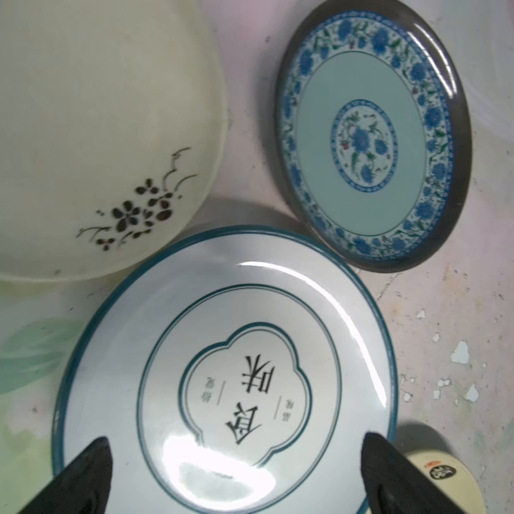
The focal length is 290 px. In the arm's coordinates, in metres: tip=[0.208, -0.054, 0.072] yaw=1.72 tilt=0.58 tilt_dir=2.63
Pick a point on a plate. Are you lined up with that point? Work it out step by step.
Plate: pixel (231, 375)
Going straight down, the gripper lands at: (194, 374)
Gap right in the image ≈ 0.021 m
Gap up in the image ≈ -0.003 m
Image right, in the arm's axes = (cos(yaw), sin(yaw)) = (cos(1.72), sin(1.72)) = (-0.149, 0.989)
Image up, in the arm's axes = (-sin(yaw), cos(yaw)) = (-0.989, -0.149)
Move = gap right × image right + gap up × image up = 0.021 × (-0.149, 0.989) + (-0.003) × (-0.989, -0.149) = (0.000, 0.021) m
Goal = tip + move = (0.208, -0.054) + (0.000, 0.021) = (0.208, -0.033) m
Length of the move = √(0.000² + 0.021²) = 0.021 m
Lined up (within 0.02 m)? 0.021 ≥ 0.02, so no
